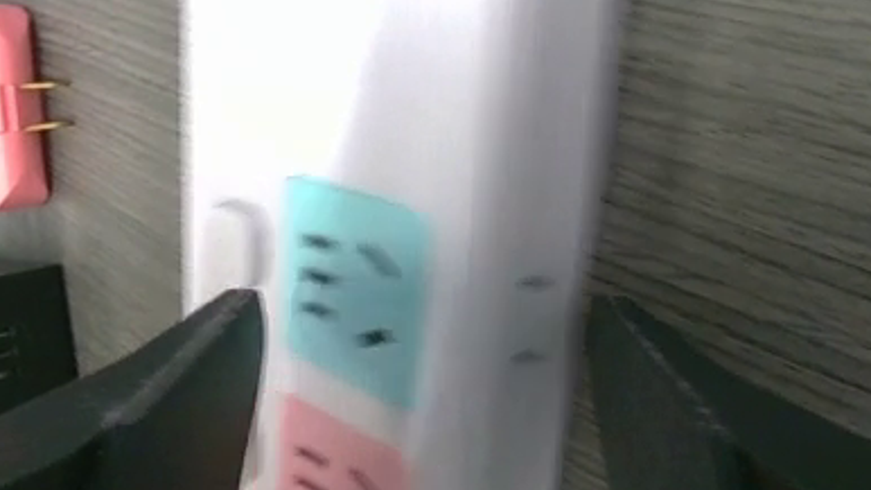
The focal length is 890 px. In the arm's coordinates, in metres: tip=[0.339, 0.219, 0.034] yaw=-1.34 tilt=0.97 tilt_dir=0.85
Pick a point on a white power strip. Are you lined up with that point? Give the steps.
White power strip: pixel (438, 55)
Going straight down, the gripper lands at: (424, 317)
Gap right in the picture ~ 0.010 m
Gap up in the picture ~ 0.044 m
Picture right, in the arm's axes = (cos(yaw), sin(yaw)) = (cos(-1.34), sin(-1.34)) = (0.229, -0.973)
Picture up, in the arm's axes = (-sin(yaw), cos(yaw)) = (0.973, 0.229)
Move = gap right * picture right + gap up * picture up = 0.010 * (0.229, -0.973) + 0.044 * (0.973, 0.229) = (0.045, 0.000) m
Target = tip + move = (0.339, 0.219) + (0.045, 0.000) = (0.384, 0.219) m
Distance to move = sqrt(0.045**2 + 0.000**2) = 0.045 m
Lined up (within 0.02 m)? 0.045 >= 0.02, so no
